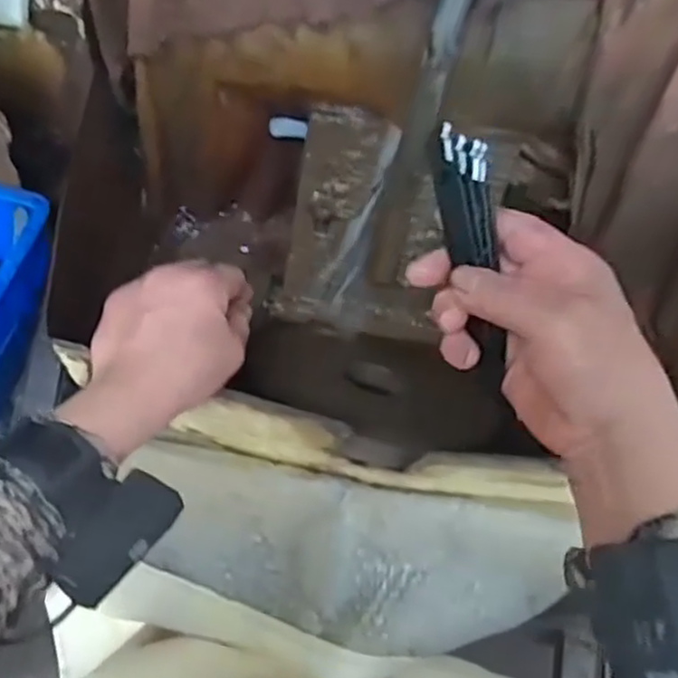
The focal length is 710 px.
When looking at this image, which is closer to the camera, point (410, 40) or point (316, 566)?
point (410, 40)

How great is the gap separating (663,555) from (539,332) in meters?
0.10

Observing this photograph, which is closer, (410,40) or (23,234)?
(410,40)

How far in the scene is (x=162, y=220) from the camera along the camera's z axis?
0.68m

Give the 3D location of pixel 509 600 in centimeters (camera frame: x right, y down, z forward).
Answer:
(13.6, 21.7, 58.9)

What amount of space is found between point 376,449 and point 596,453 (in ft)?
0.62

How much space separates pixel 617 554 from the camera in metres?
0.29

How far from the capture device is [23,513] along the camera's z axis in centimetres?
31.3

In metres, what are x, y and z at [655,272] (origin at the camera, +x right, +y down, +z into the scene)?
(0.228, -0.045, 0.578)

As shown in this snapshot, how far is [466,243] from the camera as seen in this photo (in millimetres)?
382

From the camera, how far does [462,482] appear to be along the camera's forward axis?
545 mm

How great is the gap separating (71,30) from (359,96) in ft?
0.72

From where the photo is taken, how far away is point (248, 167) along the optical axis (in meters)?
0.65

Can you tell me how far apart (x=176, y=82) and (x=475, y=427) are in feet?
1.08

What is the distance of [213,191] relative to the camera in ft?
2.22

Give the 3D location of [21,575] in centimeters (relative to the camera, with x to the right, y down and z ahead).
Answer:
(-15.0, 11.1, 30.7)

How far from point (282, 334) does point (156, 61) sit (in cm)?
22.6

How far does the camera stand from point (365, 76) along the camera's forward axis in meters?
0.51

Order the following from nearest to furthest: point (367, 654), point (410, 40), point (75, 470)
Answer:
point (75, 470) → point (410, 40) → point (367, 654)

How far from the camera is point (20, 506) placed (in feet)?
1.02

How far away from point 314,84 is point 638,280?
284 millimetres

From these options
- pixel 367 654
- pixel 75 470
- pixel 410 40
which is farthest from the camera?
pixel 367 654

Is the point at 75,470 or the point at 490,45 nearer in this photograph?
the point at 75,470
